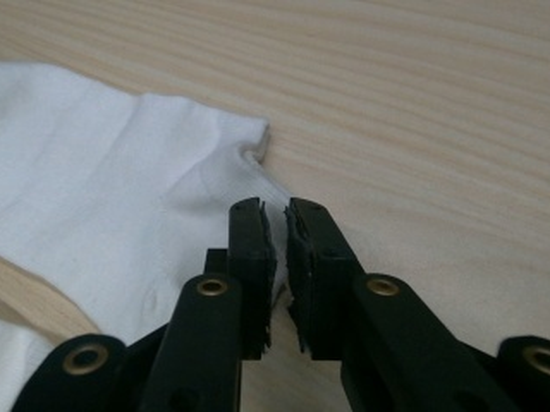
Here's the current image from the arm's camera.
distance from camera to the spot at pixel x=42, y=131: 146 mm
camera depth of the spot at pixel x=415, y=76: 152 mm
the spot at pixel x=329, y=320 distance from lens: 76 mm
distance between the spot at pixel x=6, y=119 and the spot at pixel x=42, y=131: 20 mm
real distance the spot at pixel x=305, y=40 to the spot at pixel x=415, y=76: 49 mm
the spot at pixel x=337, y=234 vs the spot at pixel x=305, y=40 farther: the spot at pixel x=305, y=40
